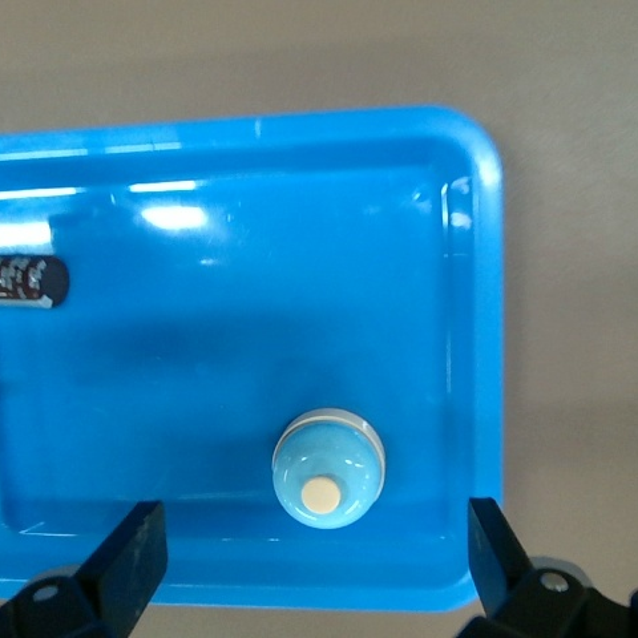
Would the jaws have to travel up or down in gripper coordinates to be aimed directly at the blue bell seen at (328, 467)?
Down
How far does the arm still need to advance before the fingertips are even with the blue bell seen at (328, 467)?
About 10.0 cm
